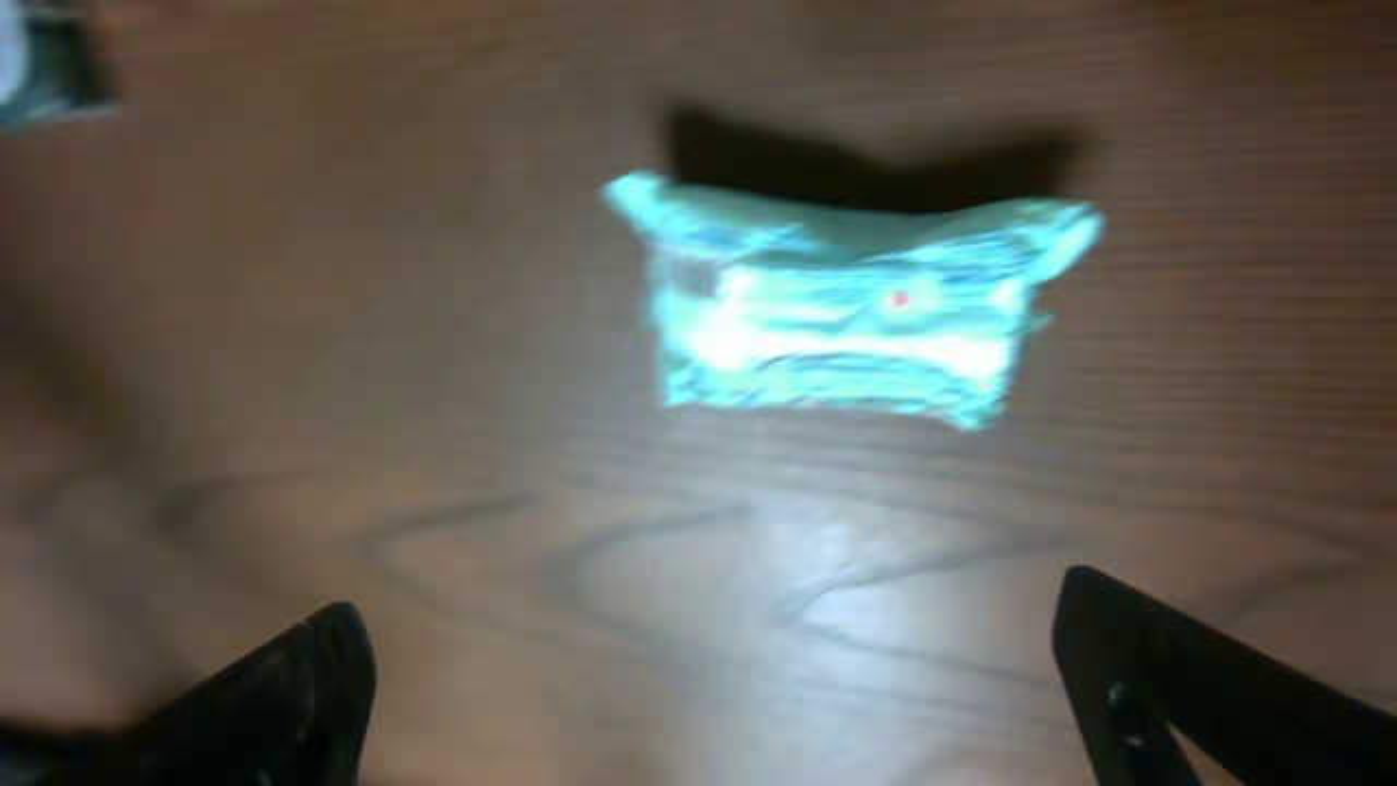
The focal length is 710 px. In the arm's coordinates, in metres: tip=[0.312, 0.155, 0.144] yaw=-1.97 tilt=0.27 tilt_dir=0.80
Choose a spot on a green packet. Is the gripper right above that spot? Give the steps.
Green packet: pixel (852, 308)
Going straight down, the gripper lands at: (799, 378)
Offset right in the image ≈ 0.014 m
Offset up in the image ≈ 0.022 m
Image right, in the arm's axes = (cos(yaw), sin(yaw)) = (cos(-1.97), sin(-1.97)) = (-0.389, -0.921)
Image up, in the arm's axes = (-sin(yaw), cos(yaw)) = (0.921, -0.389)
Move = offset right · image right + offset up · image up = 0.014 · (-0.389, -0.921) + 0.022 · (0.921, -0.389) = (0.015, -0.021) m
New position = tip + move = (0.312, 0.155) + (0.015, -0.021) = (0.327, 0.134) m
Distance to move = √(0.015² + (-0.021)²) = 0.026 m
Lined up (within 0.02 m)? 0.026 ≥ 0.02, so no
